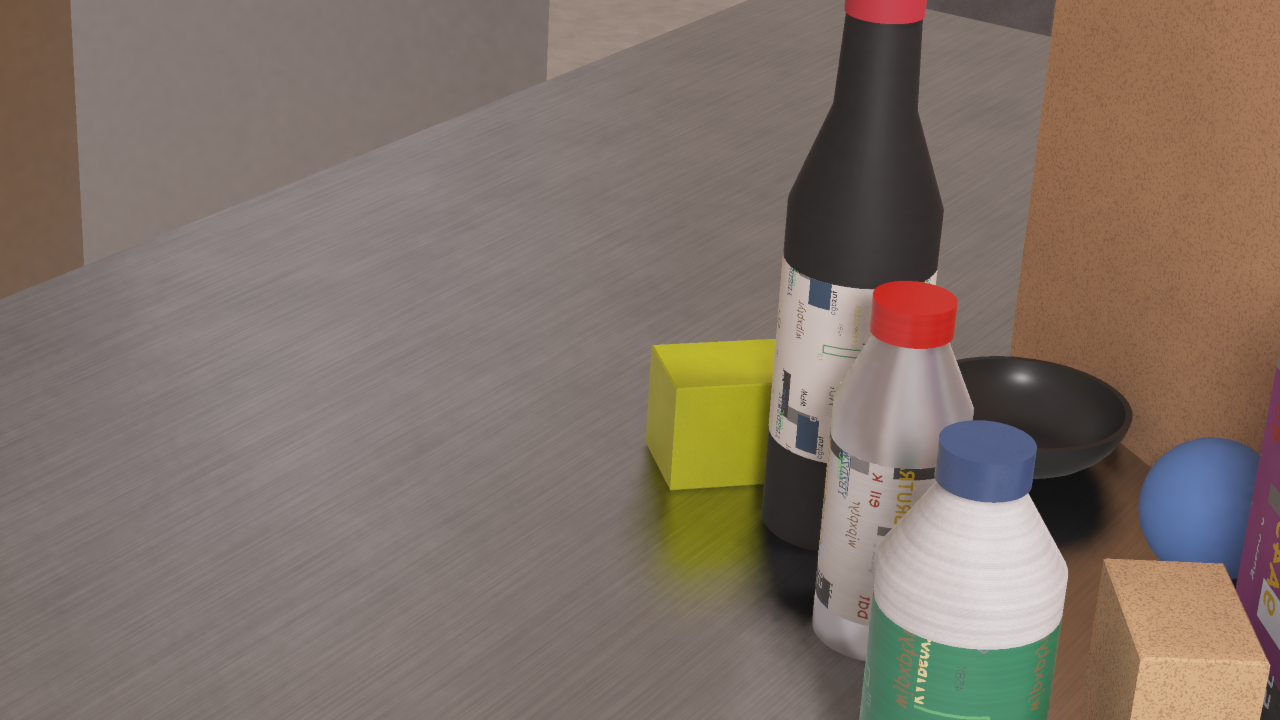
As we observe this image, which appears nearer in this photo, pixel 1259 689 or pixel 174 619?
pixel 1259 689

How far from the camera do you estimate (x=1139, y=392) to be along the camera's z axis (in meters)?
1.02

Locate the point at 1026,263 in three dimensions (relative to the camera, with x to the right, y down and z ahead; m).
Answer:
(0.180, -0.045, 1.092)

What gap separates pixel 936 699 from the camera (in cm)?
72.5

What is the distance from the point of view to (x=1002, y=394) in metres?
1.05

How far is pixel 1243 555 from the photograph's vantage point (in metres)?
0.79

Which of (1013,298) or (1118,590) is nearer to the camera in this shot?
(1118,590)

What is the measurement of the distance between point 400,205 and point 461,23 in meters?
1.04

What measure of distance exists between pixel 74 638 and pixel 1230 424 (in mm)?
465

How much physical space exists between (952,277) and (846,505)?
37.9 cm

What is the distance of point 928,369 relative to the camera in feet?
2.69

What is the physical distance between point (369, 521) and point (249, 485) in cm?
5.8

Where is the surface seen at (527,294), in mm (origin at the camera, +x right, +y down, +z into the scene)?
(-55, -32, 1150)

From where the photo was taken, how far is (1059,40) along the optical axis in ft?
3.42

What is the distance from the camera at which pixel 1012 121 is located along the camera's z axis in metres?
1.43

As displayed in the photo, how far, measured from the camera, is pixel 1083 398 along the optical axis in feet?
3.40

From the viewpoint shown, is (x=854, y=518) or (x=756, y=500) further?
(x=756, y=500)

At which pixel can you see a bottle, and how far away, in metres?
(967, 590), 0.710 metres
